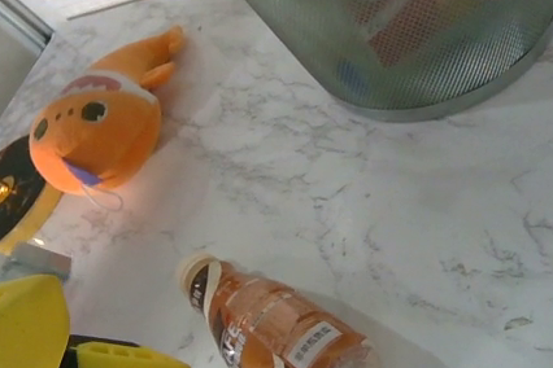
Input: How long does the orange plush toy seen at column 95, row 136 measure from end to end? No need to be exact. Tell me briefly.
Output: About 0.18 meters, I think.
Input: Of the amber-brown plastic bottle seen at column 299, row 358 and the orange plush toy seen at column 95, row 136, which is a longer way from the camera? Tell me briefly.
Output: The orange plush toy, by depth.
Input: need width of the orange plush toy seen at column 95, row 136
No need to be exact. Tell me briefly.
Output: 0.10 meters
